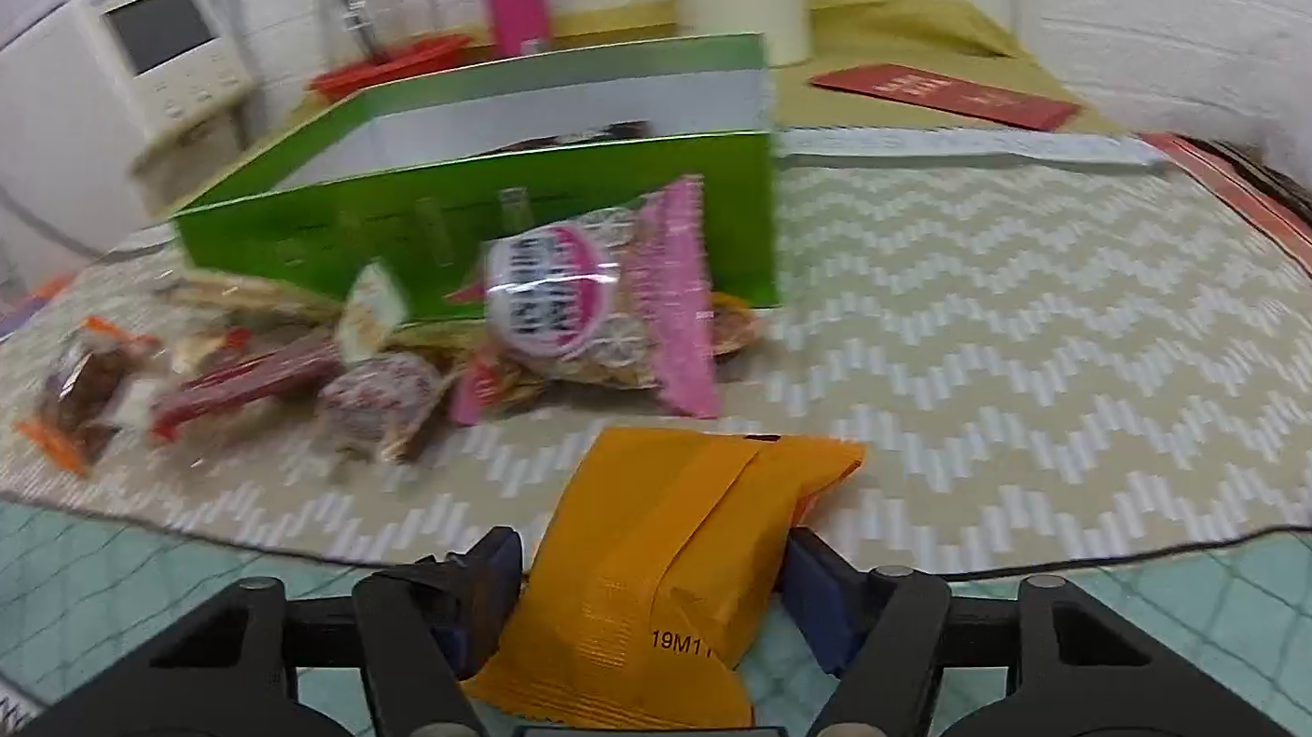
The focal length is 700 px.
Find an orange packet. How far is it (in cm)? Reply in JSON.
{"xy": [677, 565], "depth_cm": 12.3}
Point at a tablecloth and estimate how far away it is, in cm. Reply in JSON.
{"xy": [1023, 340], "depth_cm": 22.5}
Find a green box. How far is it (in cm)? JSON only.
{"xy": [483, 201], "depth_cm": 24.8}
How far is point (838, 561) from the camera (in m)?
0.12
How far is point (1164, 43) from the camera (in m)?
0.60
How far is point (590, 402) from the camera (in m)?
0.23
